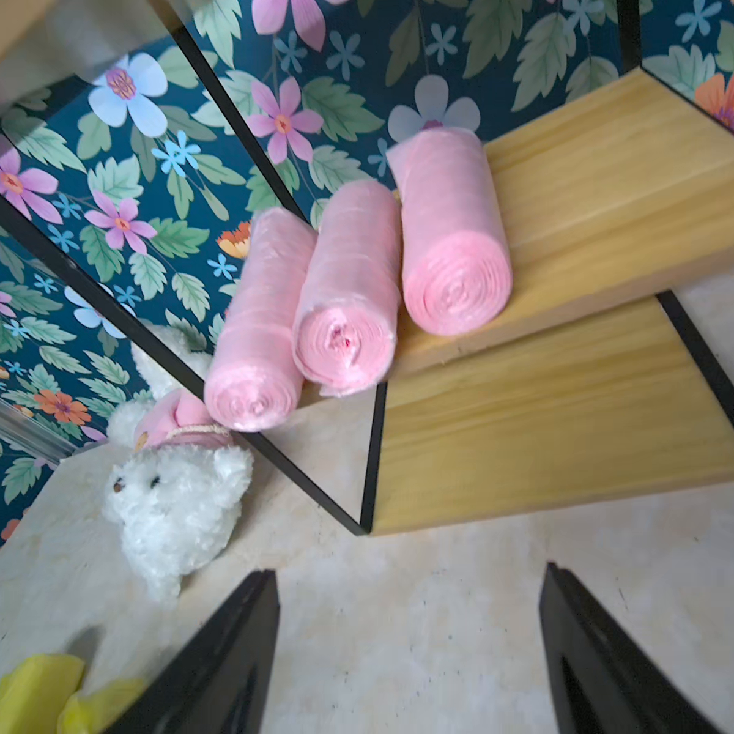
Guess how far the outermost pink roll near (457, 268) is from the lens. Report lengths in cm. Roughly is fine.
I'd say 17 cm.
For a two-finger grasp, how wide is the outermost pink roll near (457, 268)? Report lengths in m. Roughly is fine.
Maybe 0.04 m.
